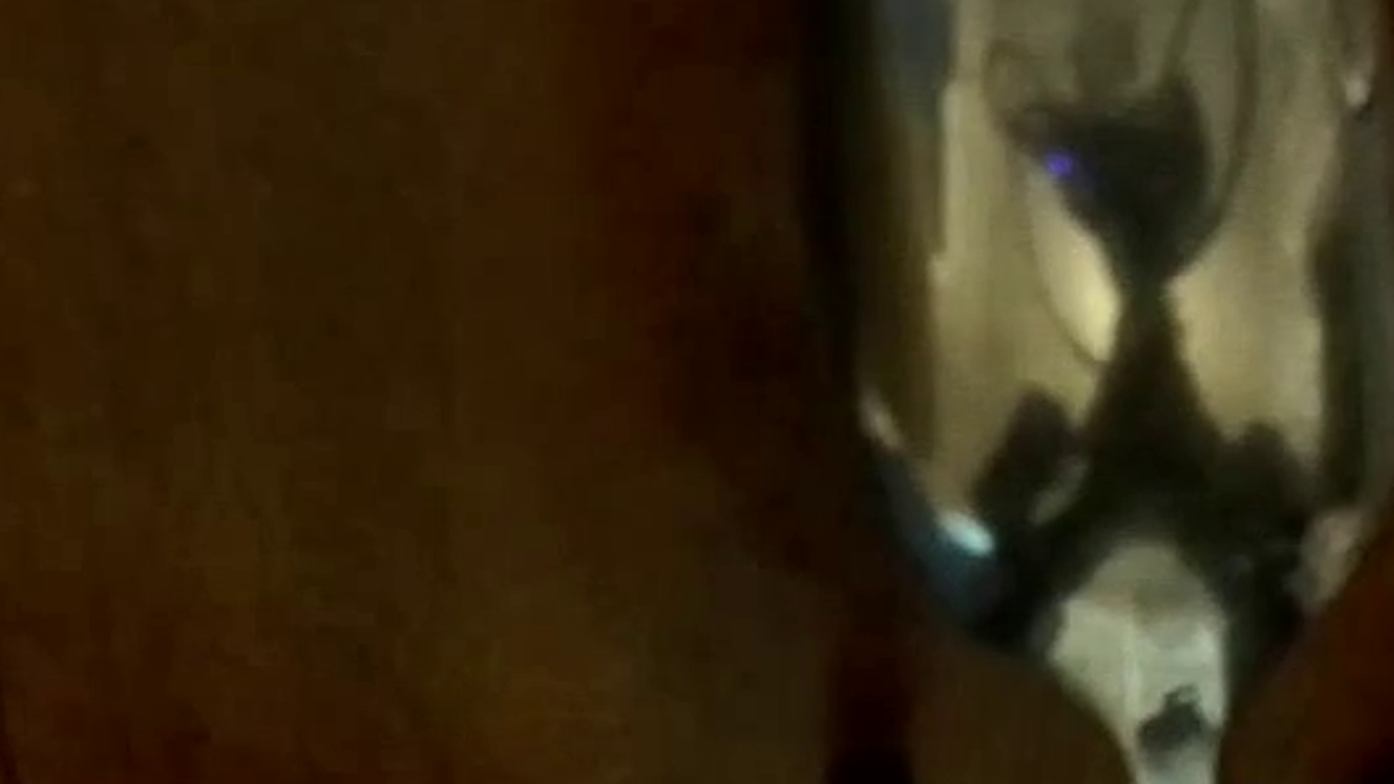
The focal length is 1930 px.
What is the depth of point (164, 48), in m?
0.133
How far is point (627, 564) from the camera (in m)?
0.159
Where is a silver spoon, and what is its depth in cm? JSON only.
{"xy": [1113, 106], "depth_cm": 11.6}
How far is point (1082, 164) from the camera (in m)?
0.118
